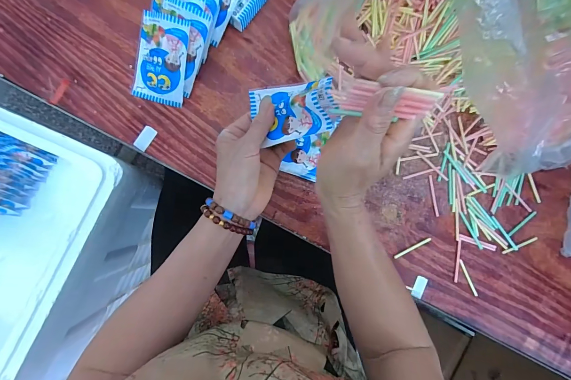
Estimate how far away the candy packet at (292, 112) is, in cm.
29.2
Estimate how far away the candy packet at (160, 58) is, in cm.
37.7
